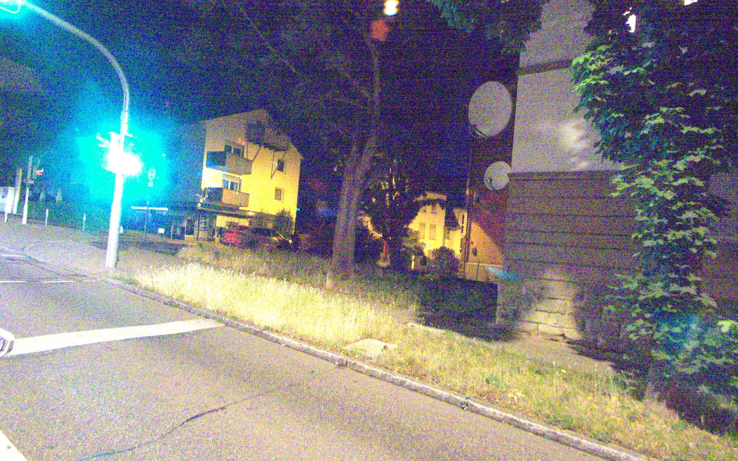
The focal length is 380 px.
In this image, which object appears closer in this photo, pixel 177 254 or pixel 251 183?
pixel 177 254

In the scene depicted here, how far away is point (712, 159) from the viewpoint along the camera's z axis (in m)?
3.62

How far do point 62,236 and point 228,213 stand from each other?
15113 mm

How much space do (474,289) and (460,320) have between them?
6125 millimetres

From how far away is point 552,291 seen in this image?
6.79 meters

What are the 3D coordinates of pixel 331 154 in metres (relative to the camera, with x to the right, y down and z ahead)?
(-2.34, -5.01, 22.76)

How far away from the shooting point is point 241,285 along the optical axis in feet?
25.5

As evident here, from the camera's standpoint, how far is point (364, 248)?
21366 millimetres

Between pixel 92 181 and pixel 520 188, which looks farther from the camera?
pixel 92 181

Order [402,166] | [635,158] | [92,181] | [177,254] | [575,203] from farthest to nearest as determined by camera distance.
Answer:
1. [92,181]
2. [402,166]
3. [177,254]
4. [575,203]
5. [635,158]

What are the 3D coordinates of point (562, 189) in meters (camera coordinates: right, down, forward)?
(3.48, -0.90, 6.88)

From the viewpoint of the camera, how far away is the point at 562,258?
682cm

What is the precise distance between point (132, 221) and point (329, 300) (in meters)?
33.2

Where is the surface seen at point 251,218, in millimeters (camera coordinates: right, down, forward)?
(-10552, -1879, 33752)

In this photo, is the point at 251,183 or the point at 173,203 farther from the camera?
the point at 251,183

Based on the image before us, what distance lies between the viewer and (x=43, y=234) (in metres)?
15.7

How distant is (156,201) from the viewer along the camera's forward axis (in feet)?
107

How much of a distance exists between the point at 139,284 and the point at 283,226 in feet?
82.6

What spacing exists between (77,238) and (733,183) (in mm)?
20302

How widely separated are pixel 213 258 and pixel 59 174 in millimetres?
49633

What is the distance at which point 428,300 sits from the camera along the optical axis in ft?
31.2

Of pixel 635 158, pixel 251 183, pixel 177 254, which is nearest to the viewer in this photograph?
pixel 635 158

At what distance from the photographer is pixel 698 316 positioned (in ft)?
12.4
